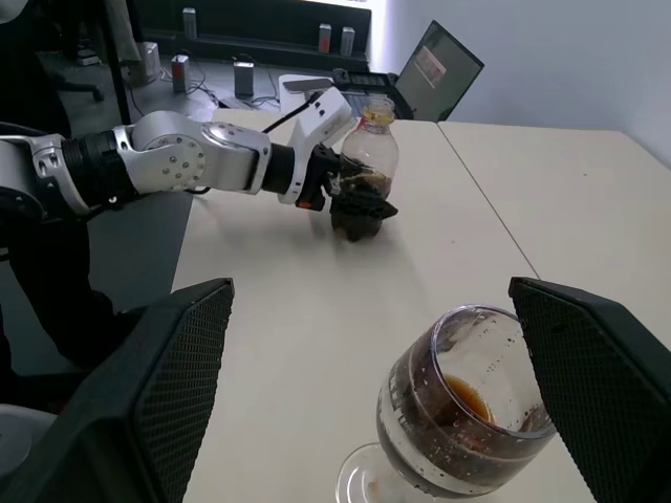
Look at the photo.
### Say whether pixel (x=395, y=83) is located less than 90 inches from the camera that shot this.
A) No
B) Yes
B

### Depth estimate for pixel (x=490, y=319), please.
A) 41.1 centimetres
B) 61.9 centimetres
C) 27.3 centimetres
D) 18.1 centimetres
D

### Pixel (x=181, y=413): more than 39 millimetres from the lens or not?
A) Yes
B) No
A

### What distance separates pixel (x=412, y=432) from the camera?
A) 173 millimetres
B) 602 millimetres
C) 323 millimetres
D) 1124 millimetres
A

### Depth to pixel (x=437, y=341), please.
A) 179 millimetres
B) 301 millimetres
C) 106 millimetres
A

